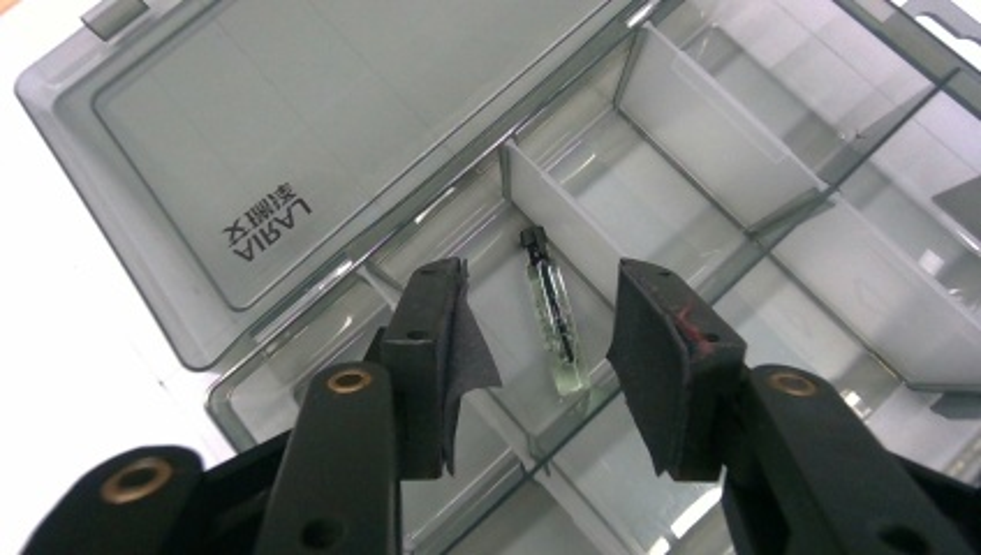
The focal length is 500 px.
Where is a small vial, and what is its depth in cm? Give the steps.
Location: (554, 308)
Endpoints: (532, 227), (573, 391)
Size in pixels = √((573 − 532)² + (391 − 227)²) = 169 px
Real size ≈ 5.1 cm
Depth = focal length × real size ÷ size in pixels = 500 × 5.1 ÷ 169 = 15.1 cm
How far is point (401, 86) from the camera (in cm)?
17.6
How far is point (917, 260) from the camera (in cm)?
15.7
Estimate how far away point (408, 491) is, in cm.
15.0
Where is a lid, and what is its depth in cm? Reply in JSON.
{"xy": [246, 121], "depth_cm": 17.6}
